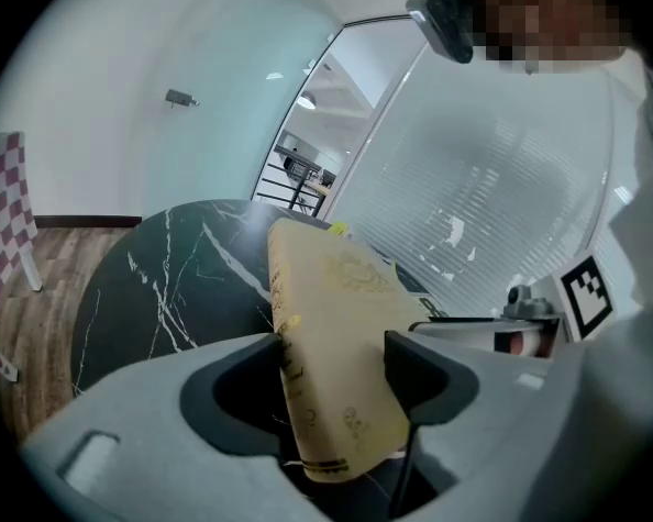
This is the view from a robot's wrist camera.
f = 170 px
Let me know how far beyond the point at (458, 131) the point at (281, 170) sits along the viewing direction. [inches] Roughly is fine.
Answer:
47
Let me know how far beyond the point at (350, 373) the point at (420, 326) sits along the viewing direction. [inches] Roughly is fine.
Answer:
1
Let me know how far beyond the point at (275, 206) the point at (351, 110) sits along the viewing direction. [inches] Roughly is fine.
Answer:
77
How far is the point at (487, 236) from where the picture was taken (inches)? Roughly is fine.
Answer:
18
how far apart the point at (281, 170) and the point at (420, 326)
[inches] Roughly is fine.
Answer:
76
